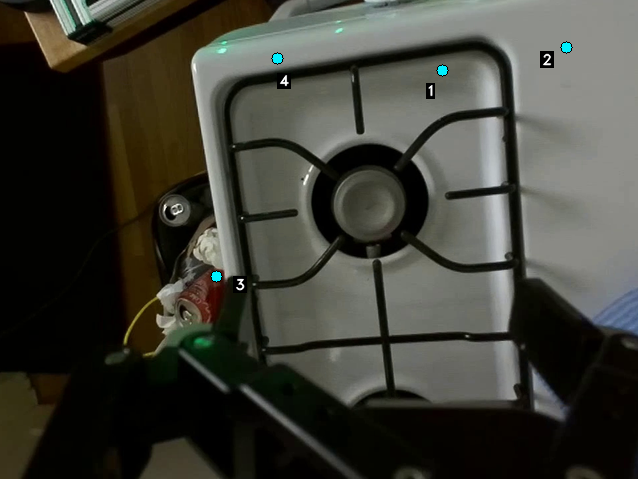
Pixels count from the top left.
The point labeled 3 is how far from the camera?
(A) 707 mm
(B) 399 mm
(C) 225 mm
(A)

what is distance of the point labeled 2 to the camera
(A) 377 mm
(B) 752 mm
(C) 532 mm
(A)

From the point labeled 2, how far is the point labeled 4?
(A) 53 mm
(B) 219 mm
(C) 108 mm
(B)

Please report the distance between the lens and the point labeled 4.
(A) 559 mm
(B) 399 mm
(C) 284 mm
(B)

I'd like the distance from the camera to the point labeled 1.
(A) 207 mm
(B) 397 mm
(B)

